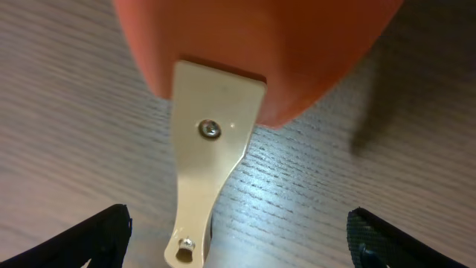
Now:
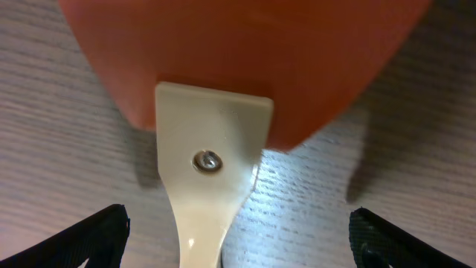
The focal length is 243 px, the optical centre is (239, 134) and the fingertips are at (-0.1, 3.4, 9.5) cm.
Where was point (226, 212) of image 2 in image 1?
[217, 181]
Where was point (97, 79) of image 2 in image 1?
[128, 53]
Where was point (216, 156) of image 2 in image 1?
[217, 126]
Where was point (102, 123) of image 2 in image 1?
[127, 91]
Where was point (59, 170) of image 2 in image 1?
[83, 129]
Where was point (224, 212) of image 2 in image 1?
[216, 181]
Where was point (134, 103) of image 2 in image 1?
[156, 77]
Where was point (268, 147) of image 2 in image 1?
[259, 124]
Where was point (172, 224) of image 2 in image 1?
[174, 187]
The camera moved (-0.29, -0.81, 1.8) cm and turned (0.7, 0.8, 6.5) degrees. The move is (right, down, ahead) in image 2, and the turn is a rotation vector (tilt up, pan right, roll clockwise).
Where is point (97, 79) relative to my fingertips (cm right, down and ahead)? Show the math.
Match in image 1: (128, 53)
Lens distortion: small
Corrected for the turn = (128, 53) rotated by (-0.7, -0.8, -6.5) degrees = (116, 69)
Parallax in x = 116 - 97 = 19 px
Pixels from centre = 116 - 239 = -123 px
Depth = (focal length × move right - pixels from centre × move ahead) / parallax = (243 × (-0.29) - (-123) × 1.8) / 19 = (-70.47 - (-221.4)) / 19 = 150.93 / 19 = 7.9 cm
Right of the camera = (x - centre x) × depth / focal length = (97 - 239) × 7.9 / 243 = -4.6 cm
Down from the camera = (y - centre y) × depth / focal length = (79 - 134) × 7.9 / 243 = -1.8 cm
Offset = (right, down, depth) - fingertips = (-4.6, -1.8, 7.9) - (-0.1, 3.4, 9.5) = (-4.5, -5.2, -1.6) cm
Is that point where the fingertips would close? no
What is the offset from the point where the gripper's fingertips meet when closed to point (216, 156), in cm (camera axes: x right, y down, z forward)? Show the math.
Match in image 1: (217, 126)
Lens distortion: small
Corrected for the turn = (217, 126) rotated by (-0.7, -0.8, -6.5) degrees = (213, 132)
Parallax in y = 132 - 156 = -24 px
Pixels from centre = 132 - 134 = -2 px
Depth = (focal length × move down - pixels from centre × move ahead) / parallax = (243 × (-0.81) - (-2) × 1.8) / (-24) = (-196.83 - (-3.6)) / (-24) = -193.23 / (-24) = 8.1 cm
Right of the camera = (x - centre x) × depth / focal length = (216 - 239) × 8.1 / 243 = -0.8 cm
Down from the camera = (y - centre y) × depth / focal length = (156 - 134) × 8.1 / 243 = 0.7 cm
Offset = (right, down, depth) - fingertips = (-0.8, 0.7, 8.1) - (-0.1, 3.4, 9.5) = (-0.7, -2.7, -1.4) cm
Is that point where the fingertips would close? no
